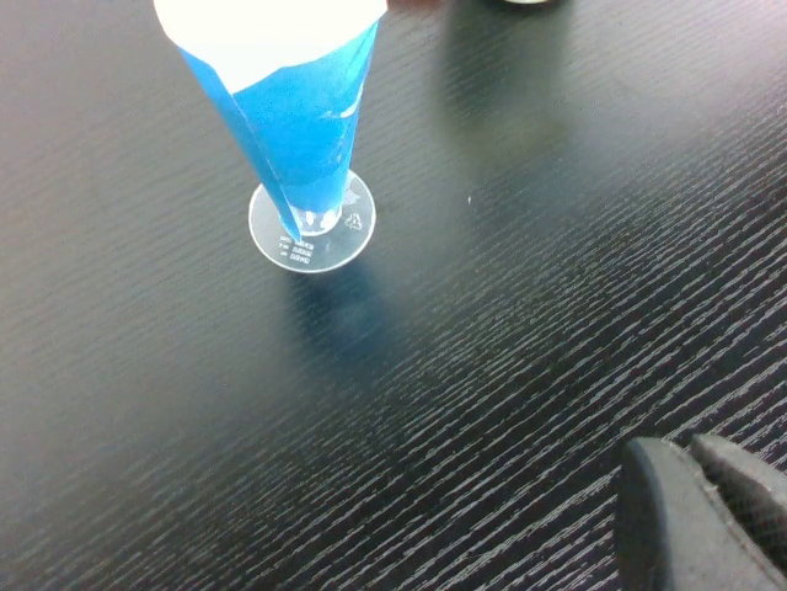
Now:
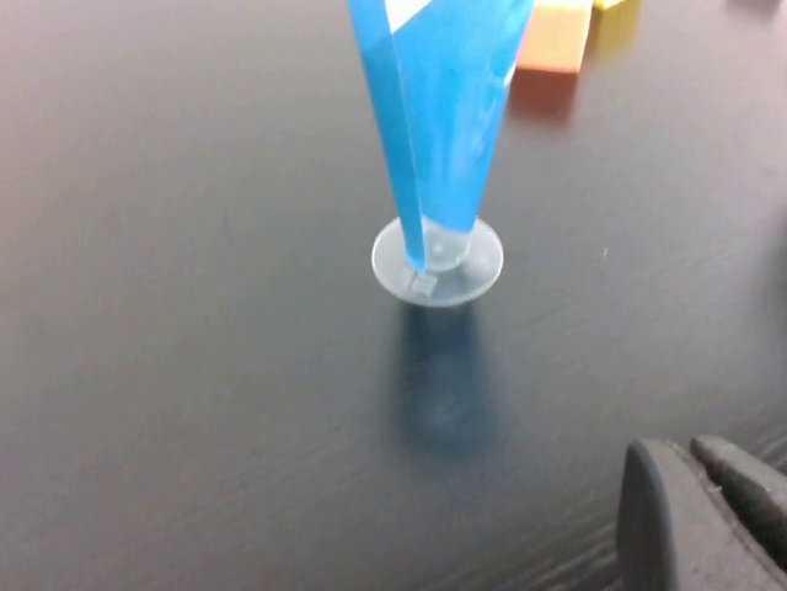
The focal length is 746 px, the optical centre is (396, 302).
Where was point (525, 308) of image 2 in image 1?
[397, 270]
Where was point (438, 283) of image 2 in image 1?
[316, 249]
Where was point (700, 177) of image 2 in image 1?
[560, 102]
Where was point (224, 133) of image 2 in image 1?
[76, 68]
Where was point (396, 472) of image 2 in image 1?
[289, 451]
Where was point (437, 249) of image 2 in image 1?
[309, 222]
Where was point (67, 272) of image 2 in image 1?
out of view
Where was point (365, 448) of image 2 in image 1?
[261, 431]
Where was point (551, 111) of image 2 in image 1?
[419, 20]
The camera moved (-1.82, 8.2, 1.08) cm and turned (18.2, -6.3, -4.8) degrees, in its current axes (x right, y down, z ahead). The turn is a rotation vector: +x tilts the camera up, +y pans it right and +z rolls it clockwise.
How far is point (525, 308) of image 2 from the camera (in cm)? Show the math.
In image 1: (397, 270)
Lens distortion: small
Without the rotation = (397, 270) rotated by (-18.2, 6.3, 4.8) degrees = (474, 517)
Shift in y = 517 − 308 = 209 px
Pixels from centre = 517 − 302 = 215 px
Depth = (focal length × move down − pixels from centre × move ahead) / shift = (746 × 8.2 − 215 × 1.08) / 209 = (6117.2 − 232.2) / 209 = 5885 / 209 = 28.2 cm
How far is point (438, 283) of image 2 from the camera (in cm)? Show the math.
In image 1: (316, 249)
Lens distortion: small
Without the rotation = (316, 249) rotated by (-18.2, 6.3, 4.8) degrees = (393, 486)
Shift in y = 486 − 283 = 203 px
Pixels from centre = 486 − 302 = 184 px
Depth = (focal length × move down − pixels from centre × move ahead) / shift = (746 × 8.2 − 184 × 1.08) / 203 = (6117.2 − 198.72) / 203 = 5918.48 / 203 = 29.2 cm
